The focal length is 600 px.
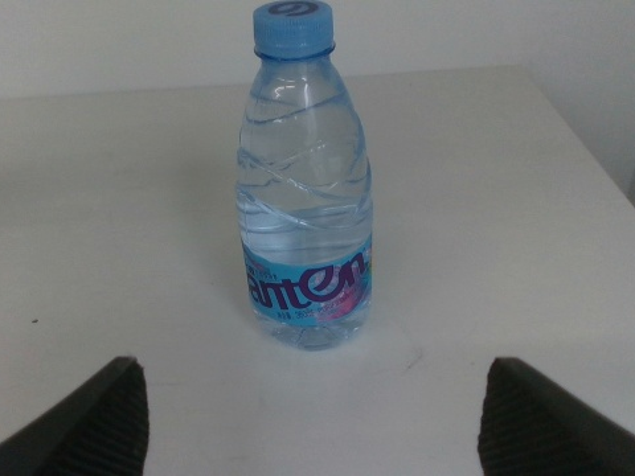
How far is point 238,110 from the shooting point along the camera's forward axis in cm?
57.6

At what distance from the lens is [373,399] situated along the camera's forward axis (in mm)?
295

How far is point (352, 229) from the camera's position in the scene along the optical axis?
276mm

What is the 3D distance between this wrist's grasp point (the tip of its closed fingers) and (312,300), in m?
0.170

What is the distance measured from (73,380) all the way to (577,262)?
0.298 metres

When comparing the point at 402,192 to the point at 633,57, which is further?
the point at 633,57

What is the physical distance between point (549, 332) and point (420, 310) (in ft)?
0.223

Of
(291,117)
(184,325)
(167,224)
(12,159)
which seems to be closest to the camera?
(291,117)

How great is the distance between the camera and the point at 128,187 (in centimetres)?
46.6

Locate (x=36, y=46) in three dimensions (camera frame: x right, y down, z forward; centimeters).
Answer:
(-28.3, -19.2, 59.0)

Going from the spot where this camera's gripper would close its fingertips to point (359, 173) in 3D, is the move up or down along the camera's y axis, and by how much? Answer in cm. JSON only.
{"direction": "up", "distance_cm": 6.0}

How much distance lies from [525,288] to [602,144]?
1.322ft

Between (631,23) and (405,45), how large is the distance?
21.8cm

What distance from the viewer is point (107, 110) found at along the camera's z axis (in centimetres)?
58.7

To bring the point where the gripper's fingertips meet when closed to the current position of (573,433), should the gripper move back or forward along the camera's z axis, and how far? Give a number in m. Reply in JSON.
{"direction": "back", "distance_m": 0.031}

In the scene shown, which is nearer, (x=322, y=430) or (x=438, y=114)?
(x=322, y=430)

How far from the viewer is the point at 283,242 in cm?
27.3

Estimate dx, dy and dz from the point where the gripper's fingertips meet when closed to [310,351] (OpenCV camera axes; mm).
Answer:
(-4, 29, 203)

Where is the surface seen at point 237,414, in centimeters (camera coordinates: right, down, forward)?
(-3.9, 8.6, 29.0)

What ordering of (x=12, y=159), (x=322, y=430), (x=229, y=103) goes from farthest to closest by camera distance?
(x=229, y=103), (x=12, y=159), (x=322, y=430)

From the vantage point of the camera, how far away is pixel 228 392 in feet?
0.988

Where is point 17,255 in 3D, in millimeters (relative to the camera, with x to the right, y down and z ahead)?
(-203, 12, 397)

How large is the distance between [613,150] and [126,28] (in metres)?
0.538

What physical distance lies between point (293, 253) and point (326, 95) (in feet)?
0.241

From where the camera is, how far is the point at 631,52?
2.038 feet

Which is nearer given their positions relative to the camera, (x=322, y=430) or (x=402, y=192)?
(x=322, y=430)

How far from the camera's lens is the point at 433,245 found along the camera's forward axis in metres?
0.393
